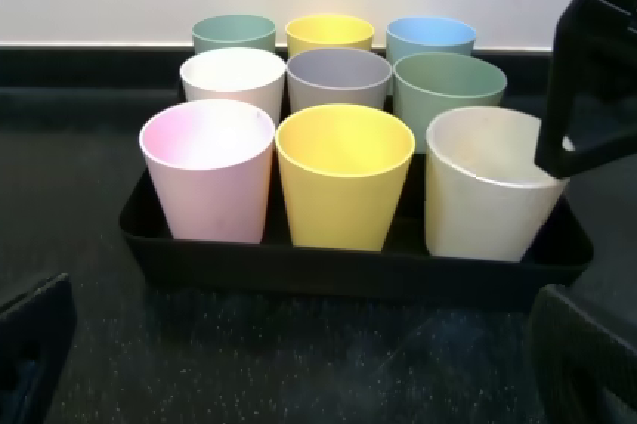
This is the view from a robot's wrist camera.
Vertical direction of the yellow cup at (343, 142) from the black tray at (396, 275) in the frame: up
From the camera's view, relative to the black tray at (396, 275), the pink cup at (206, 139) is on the left.
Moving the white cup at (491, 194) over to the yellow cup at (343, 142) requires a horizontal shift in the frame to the left.
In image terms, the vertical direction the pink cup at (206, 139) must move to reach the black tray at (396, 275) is down.
